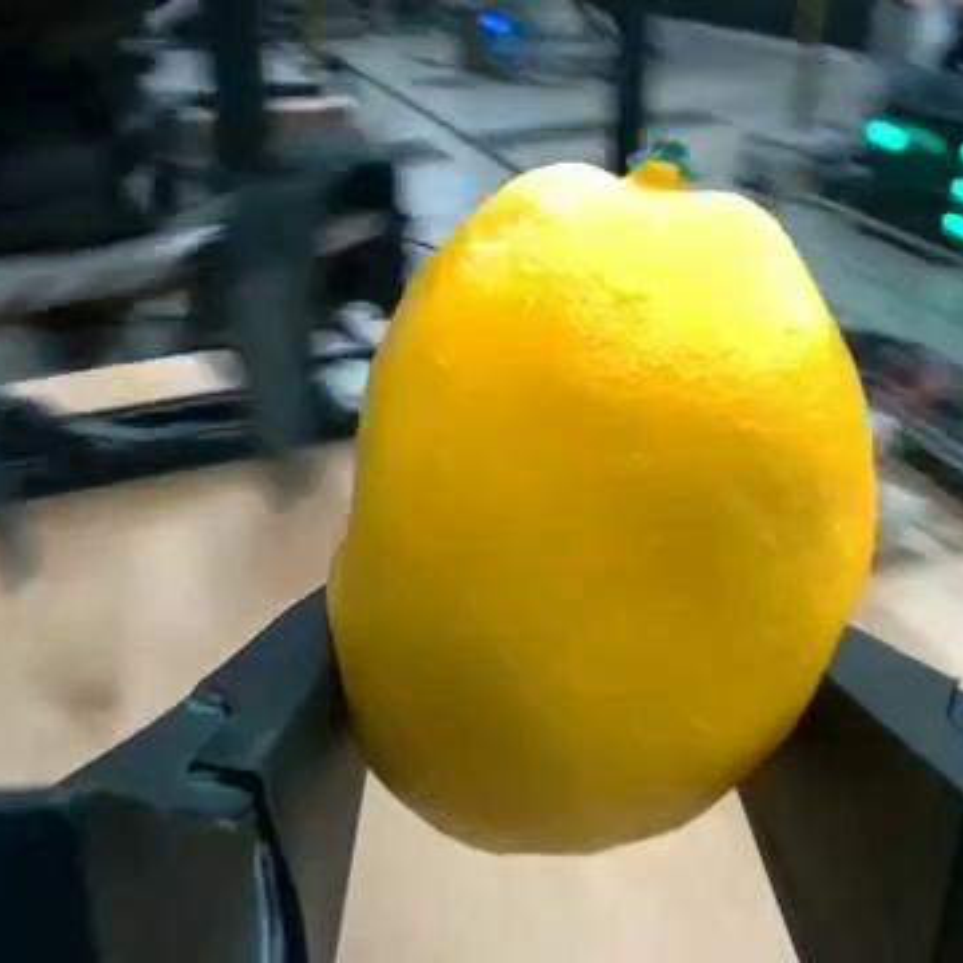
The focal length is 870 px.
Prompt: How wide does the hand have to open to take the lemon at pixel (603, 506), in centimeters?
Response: Looks like 4.6 centimeters.

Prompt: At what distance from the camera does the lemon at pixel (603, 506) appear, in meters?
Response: I'd say 0.069 meters.

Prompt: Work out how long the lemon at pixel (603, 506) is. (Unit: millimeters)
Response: I make the lemon at pixel (603, 506) about 64 millimeters.

